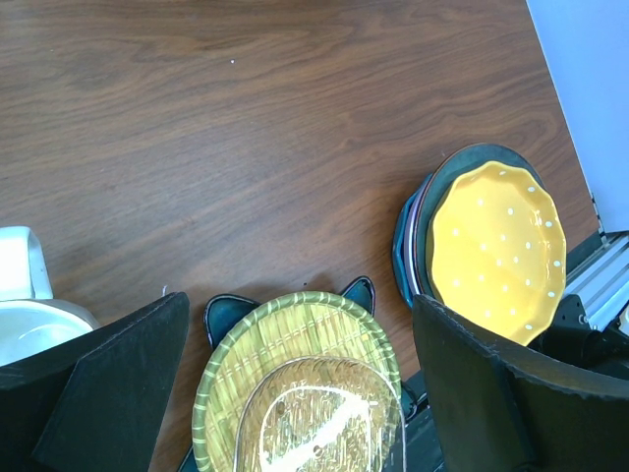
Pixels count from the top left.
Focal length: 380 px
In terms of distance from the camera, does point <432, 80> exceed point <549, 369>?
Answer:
yep
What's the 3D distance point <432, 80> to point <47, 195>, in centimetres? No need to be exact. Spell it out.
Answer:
forty-two centimetres
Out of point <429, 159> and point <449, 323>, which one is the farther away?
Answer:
point <429, 159>
